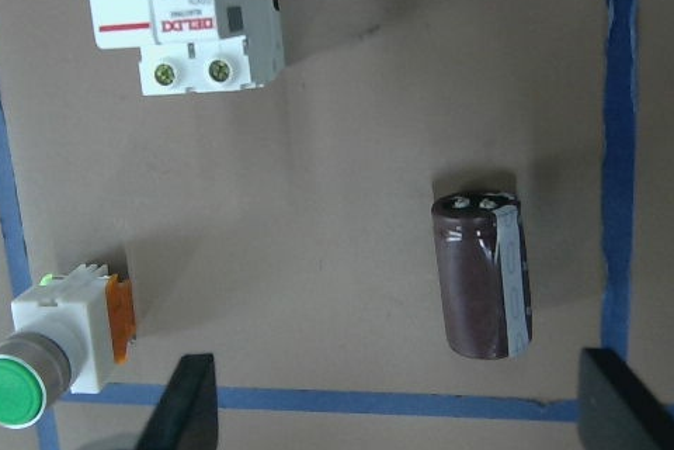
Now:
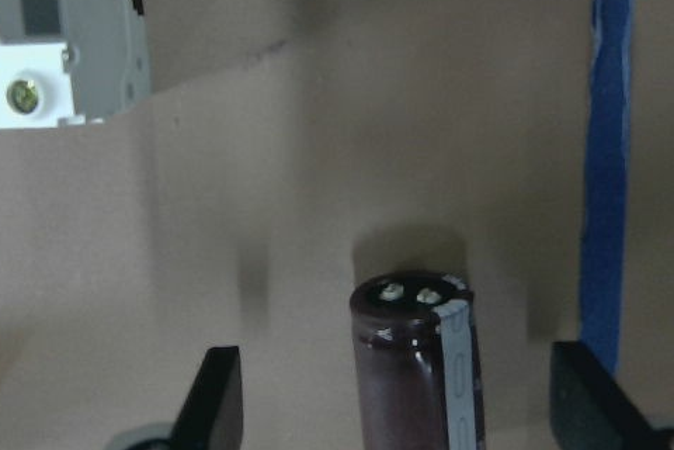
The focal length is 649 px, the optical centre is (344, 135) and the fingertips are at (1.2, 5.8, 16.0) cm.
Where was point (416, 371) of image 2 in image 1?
[480, 254]
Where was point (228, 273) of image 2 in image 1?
[340, 195]
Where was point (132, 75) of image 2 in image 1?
[275, 53]
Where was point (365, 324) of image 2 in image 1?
[442, 223]
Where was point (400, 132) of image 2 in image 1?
[465, 89]
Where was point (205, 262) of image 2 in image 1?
[324, 187]
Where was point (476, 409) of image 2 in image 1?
[524, 283]
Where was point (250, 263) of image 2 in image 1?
[357, 188]
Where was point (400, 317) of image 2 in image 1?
[468, 216]
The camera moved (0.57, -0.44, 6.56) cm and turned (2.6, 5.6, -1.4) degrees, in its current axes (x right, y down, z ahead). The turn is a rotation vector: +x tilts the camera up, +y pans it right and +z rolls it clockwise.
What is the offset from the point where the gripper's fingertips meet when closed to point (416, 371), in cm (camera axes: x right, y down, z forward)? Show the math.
In image 1: (480, 254)
Lens distortion: small
Without the rotation = (480, 254) rotated by (-2.6, -5.6, 1.4) degrees = (413, 285)
Shift in y = 285 - 371 = -86 px
Pixels from centre = 285 - 135 = 150 px
Depth = (focal length * move down - pixels from centre * move ahead) / shift = (649 * (-0.44) - 150 * 6.56) / (-86) = (-285.56 - 984) / (-86) = -1269.56 / (-86) = 14.8 cm
Right of the camera = (x - centre x) * depth / focal length = (416 - 344) * 14.8 / 649 = 1.6 cm
Down from the camera = (y - centre y) * depth / focal length = (371 - 135) * 14.8 / 649 = 5.4 cm
Offset = (right, down, depth) - fingertips = (1.6, 5.4, 14.8) - (1.2, 5.8, 16.0) = (0.4, -0.4, -1.2) cm
Would closing now pinch that exact spot? yes
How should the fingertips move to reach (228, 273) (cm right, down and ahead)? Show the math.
In image 1: (340, 195)
Lens distortion: small
Without the rotation = (340, 195) rotated by (-2.6, -5.6, 1.4) degrees = (274, 224)
Shift in y = 224 - 273 = -49 px
Pixels from centre = 224 - 135 = 89 px
Depth = (focal length * move down - pixels from centre * move ahead) / shift = (649 * (-0.44) - 89 * 6.56) / (-49) = (-285.56 - 583.84) / (-49) = -869.4 / (-49) = 17.7 cm
Right of the camera = (x - centre x) * depth / focal length = (228 - 344) * 17.7 / 649 = -3.2 cm
Down from the camera = (y - centre y) * depth / focal length = (273 - 135) * 17.7 / 649 = 3.8 cm
Offset = (right, down, depth) - fingertips = (-3.2, 3.8, 17.7) - (1.2, 5.8, 16.0) = (-4.4, -2.0, 1.7) cm
Would closing now pinch that exact spot? no
